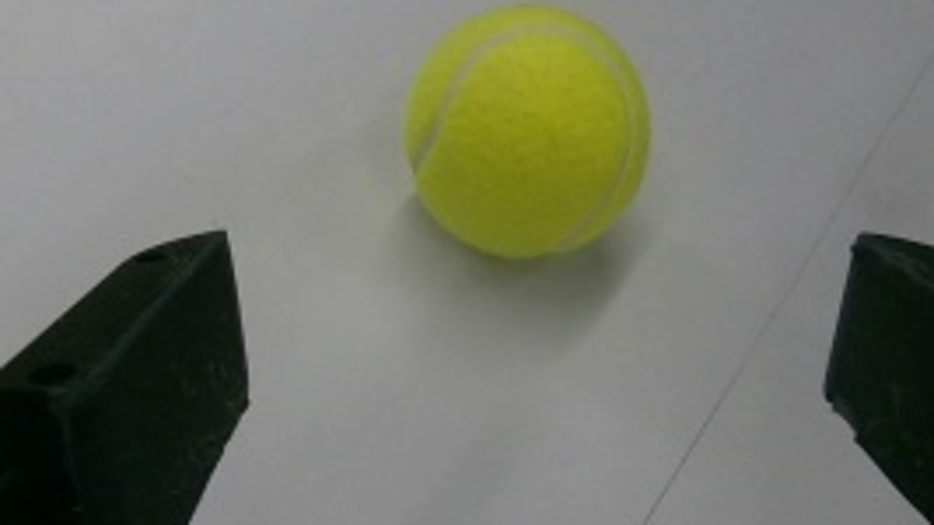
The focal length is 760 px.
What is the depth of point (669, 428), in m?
0.20
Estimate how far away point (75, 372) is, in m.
0.07
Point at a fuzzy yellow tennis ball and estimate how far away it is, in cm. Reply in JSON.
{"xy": [529, 110], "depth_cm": 17.9}
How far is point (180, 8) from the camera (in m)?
0.27
